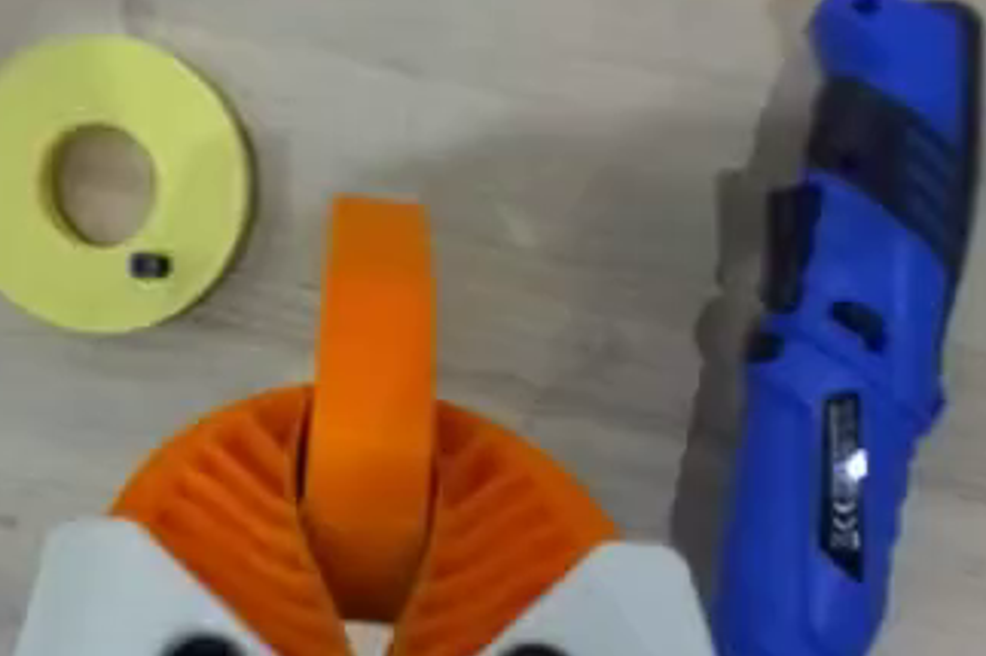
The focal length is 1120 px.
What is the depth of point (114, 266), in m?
0.339
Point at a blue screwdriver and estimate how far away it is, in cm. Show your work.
Location: (874, 212)
Endpoints: (747, 362), (943, 393)
Size in the image = √((943 - 747)² + (393 - 362)²) = 198 px
True size ≈ 5.3 cm
Distance = focal length × true size / size in the image = 1120 × 5.3 / 198 = 30.0 cm
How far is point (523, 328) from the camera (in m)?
0.349
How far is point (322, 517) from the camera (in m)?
0.175
